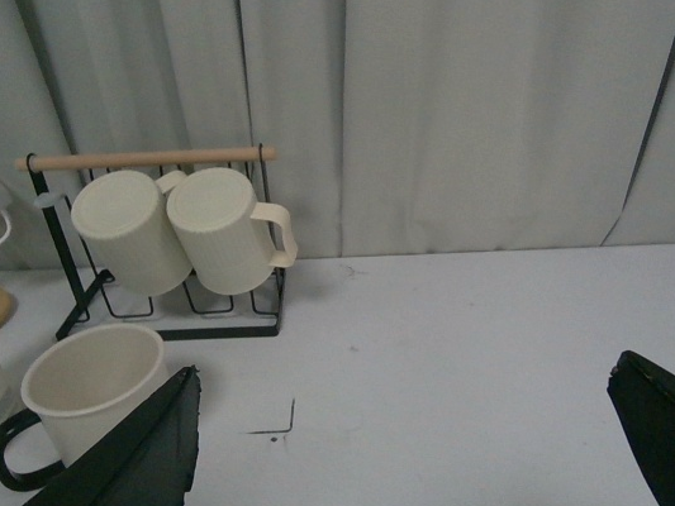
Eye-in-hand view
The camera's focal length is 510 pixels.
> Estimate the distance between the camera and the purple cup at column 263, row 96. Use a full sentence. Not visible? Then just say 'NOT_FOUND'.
NOT_FOUND
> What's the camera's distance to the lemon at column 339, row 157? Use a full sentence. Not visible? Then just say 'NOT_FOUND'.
NOT_FOUND
